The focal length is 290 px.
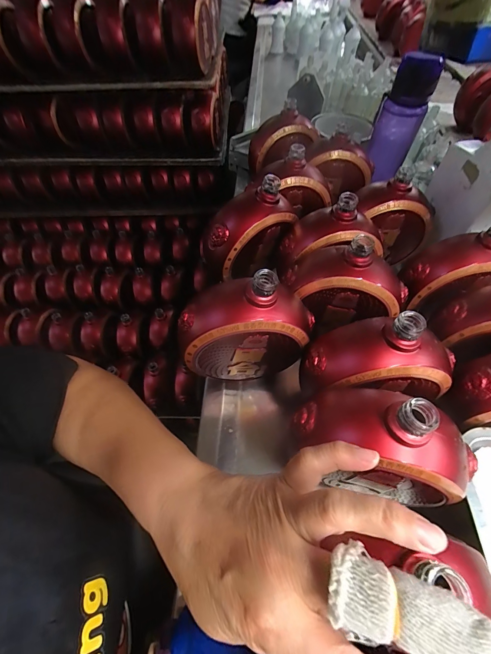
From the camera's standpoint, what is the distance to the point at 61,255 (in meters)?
0.966

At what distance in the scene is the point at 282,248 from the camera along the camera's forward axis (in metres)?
0.383

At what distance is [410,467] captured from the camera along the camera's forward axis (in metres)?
0.198

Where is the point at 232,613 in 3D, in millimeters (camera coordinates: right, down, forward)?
(-6, 135, 139)

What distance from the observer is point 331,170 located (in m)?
0.496

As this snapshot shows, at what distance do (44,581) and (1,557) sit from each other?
3.3 cm

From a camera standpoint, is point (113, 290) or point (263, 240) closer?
point (263, 240)

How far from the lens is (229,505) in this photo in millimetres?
173

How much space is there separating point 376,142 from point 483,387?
46.7cm

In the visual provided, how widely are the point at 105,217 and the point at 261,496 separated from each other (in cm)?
109.2

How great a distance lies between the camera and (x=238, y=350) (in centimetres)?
29.2

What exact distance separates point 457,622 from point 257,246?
1.160 ft

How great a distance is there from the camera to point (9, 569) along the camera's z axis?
0.541 feet

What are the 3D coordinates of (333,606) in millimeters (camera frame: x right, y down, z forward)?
(36, 114, 120)

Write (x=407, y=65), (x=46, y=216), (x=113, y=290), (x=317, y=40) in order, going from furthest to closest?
(x=317, y=40) → (x=46, y=216) → (x=113, y=290) → (x=407, y=65)

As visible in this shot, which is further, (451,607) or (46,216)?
(46,216)

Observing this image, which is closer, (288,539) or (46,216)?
(288,539)

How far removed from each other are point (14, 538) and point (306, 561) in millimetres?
168

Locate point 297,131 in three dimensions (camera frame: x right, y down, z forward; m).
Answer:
(0.095, -0.355, 0.534)

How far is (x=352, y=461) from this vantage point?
0.160m

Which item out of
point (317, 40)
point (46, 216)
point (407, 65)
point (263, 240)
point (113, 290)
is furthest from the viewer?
point (317, 40)

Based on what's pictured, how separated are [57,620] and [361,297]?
34.5 centimetres

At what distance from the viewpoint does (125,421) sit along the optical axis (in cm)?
24.7
